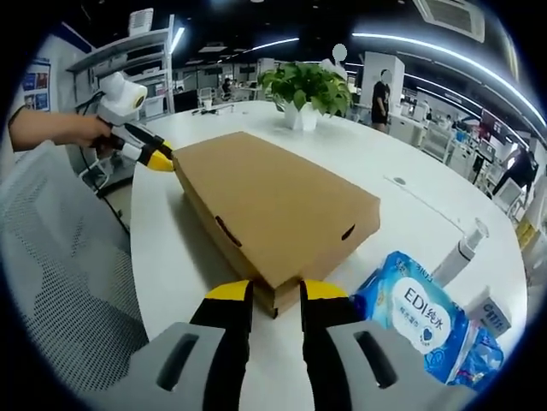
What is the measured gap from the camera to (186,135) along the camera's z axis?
66.2cm

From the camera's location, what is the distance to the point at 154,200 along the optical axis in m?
0.308

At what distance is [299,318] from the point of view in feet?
0.521

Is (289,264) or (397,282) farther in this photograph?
(397,282)

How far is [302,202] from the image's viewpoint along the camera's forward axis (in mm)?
159

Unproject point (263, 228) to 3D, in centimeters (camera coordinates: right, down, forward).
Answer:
(-0.8, 1.9, 13.5)

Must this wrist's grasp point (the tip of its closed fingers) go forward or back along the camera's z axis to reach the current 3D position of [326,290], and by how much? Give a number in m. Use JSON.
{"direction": "back", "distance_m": 0.035}

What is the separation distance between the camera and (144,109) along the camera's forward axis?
5.005 feet

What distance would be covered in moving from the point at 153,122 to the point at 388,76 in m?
3.221

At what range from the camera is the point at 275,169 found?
0.686 feet

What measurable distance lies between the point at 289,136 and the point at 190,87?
6375 mm

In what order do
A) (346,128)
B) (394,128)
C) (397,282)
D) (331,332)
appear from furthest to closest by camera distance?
(394,128), (346,128), (397,282), (331,332)

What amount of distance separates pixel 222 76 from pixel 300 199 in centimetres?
708.5

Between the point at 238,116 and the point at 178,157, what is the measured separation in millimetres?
829

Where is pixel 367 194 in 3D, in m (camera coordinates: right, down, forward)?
(0.098, -0.008, 0.171)

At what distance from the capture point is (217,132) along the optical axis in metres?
0.675

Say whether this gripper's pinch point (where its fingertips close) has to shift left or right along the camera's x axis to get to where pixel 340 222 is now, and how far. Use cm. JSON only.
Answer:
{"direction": "right", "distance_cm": 4.3}

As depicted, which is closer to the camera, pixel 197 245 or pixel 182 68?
pixel 197 245

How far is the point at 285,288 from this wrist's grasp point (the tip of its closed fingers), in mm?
20

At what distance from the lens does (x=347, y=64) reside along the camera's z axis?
165.72 inches

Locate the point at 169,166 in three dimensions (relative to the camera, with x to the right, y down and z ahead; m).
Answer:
(-0.168, -0.058, 0.252)

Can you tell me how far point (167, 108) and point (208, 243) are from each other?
2.408 metres

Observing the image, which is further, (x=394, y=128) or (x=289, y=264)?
(x=394, y=128)

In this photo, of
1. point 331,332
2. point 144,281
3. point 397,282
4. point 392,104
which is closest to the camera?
point 331,332

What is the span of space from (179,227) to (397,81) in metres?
5.990

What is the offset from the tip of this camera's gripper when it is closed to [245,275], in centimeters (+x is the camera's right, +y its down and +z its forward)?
(-3.4, 0.1, 0.4)

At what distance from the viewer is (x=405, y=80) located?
3577 mm
